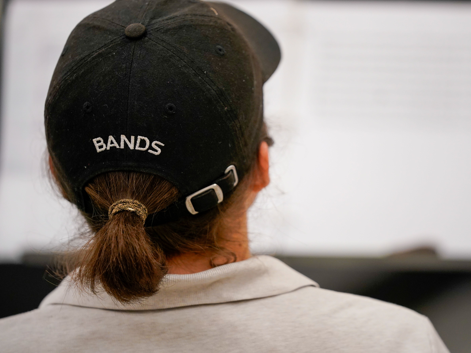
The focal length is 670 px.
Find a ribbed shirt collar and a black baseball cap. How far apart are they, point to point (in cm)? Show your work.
Ribbed shirt collar: pixel (198, 286), depth ~ 51.7 cm
Black baseball cap: pixel (162, 95), depth ~ 48.6 cm
Difference in the image plane ~ 14.7 cm
Depth difference = 51.7 - 48.6 = 3.1 cm
Total distance = sqrt(difference in the image plane**2 + depth difference**2) = sqrt(14.7**2 + 3.1**2) = 15.0 cm
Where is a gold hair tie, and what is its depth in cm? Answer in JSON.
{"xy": [128, 207], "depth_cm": 47.4}
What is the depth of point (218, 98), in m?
0.498
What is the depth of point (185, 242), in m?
0.524
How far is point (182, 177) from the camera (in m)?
0.494
